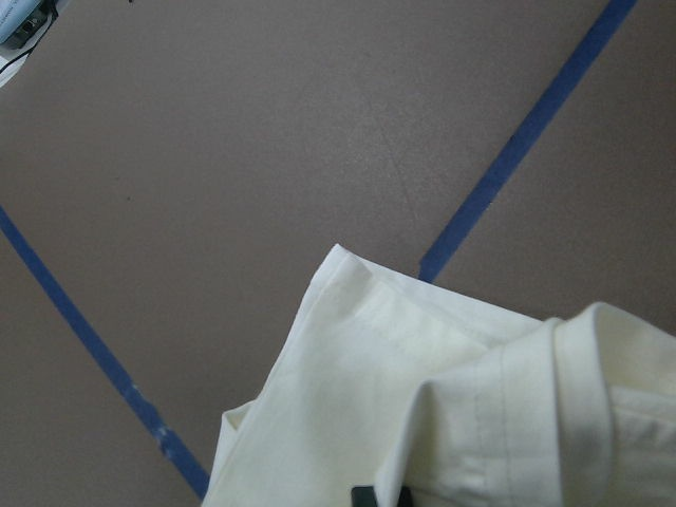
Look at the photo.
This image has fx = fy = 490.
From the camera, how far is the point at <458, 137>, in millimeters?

225 millimeters

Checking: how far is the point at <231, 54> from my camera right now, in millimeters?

310 millimeters

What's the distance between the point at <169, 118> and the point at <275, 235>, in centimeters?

12.6 centimeters

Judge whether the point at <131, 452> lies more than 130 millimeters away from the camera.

yes

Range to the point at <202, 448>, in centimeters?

22.8 centimeters

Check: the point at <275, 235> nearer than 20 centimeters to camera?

no

